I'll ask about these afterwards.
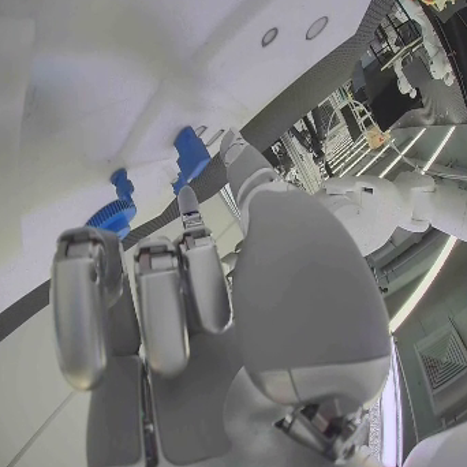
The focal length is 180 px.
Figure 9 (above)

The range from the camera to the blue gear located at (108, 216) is 142 mm.
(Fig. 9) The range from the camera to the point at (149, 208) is 248 mm.
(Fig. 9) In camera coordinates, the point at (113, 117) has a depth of 73 mm.
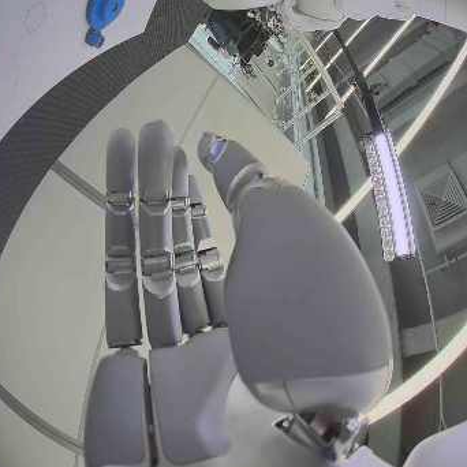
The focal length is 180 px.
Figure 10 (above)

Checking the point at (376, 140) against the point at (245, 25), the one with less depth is the point at (376, 140).
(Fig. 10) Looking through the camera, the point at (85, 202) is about 675 mm away.
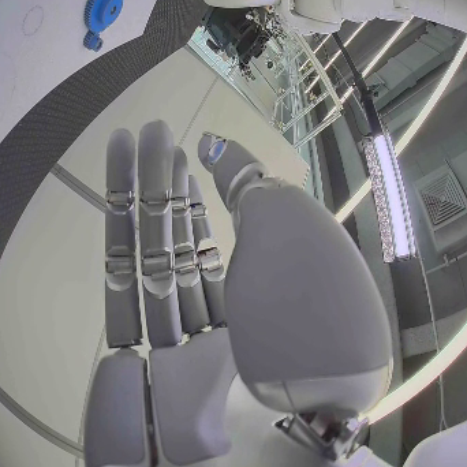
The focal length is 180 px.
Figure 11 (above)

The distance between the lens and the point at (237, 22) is 1250 mm.
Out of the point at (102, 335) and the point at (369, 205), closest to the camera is the point at (102, 335).
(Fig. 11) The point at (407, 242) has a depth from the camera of 422 mm.
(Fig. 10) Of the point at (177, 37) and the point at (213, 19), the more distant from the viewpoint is the point at (213, 19).
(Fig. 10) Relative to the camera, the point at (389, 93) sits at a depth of 2170 mm.
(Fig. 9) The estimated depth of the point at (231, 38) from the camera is 75 mm.
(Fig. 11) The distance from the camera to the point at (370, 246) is 1883 mm.
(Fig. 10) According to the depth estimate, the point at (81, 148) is 665 mm from the camera.
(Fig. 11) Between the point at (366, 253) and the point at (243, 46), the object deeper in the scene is the point at (366, 253).
